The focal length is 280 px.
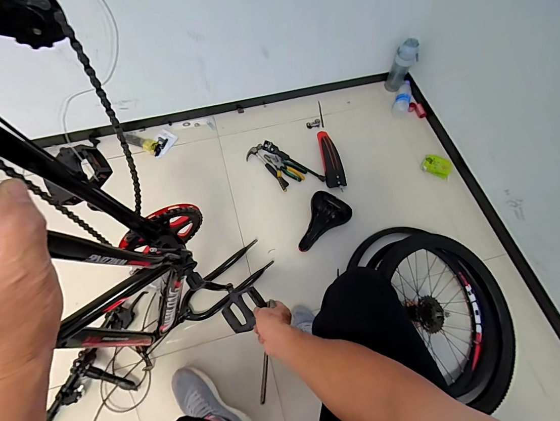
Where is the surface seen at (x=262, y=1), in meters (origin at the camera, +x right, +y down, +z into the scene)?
(-0.062, -0.724, 0.982)

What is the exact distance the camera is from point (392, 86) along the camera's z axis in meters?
1.273

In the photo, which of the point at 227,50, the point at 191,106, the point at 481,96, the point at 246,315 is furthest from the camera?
the point at 191,106

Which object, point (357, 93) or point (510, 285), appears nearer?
point (510, 285)

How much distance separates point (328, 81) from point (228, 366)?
1.191m

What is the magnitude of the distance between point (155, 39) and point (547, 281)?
5.037 ft

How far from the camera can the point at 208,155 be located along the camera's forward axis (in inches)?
47.03

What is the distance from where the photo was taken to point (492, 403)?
0.789 m

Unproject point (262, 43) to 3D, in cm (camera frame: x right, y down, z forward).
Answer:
(-6.8, -63.4, 107.2)

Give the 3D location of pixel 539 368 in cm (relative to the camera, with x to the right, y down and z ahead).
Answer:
(75.9, 46.3, 82.8)

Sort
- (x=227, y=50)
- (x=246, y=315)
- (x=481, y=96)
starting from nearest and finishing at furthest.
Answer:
(x=246, y=315) → (x=481, y=96) → (x=227, y=50)

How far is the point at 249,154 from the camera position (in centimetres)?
118.1

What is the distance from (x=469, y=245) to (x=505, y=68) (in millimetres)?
691

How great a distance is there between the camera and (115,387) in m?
0.847

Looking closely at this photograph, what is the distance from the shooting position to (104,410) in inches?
32.73

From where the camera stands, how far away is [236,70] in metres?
1.130

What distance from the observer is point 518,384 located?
85.4 centimetres

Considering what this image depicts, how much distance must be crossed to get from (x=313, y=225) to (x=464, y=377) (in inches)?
25.53

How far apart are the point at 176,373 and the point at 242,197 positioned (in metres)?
0.623

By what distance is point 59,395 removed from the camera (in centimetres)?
81.7

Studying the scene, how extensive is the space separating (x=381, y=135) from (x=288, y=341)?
105.7cm

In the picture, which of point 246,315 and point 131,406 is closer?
point 246,315

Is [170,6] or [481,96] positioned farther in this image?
[170,6]
